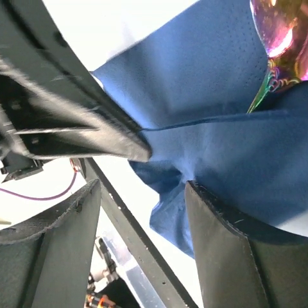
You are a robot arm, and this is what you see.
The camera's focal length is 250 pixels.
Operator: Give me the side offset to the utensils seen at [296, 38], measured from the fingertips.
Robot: Right by 4.6 centimeters
